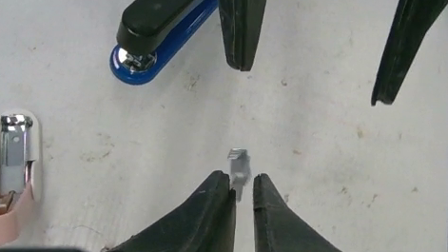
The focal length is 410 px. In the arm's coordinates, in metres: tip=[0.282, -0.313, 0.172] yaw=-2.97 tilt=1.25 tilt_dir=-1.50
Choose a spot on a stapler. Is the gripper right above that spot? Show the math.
Stapler: pixel (164, 16)
Going straight down, the gripper lands at: (183, 231)
Gap right in the image: about -0.031 m
Gap up in the image: about 0.133 m
Image right, in the arm's axes = (cos(yaw), sin(yaw)) = (cos(-2.97), sin(-2.97)) = (-0.985, -0.171)
Image up, in the arm's axes = (-sin(yaw), cos(yaw)) = (0.171, -0.985)
Move = gap right * image right + gap up * image up = -0.031 * (-0.985, -0.171) + 0.133 * (0.171, -0.985) = (0.053, -0.126) m
Goal = tip + move = (0.282, -0.313) + (0.053, -0.126) = (0.335, -0.439) m
Length of the move = sqrt(0.053^2 + (-0.126)^2) = 0.137 m
Lined up (within 0.02 m)? 0.137 >= 0.02, so no
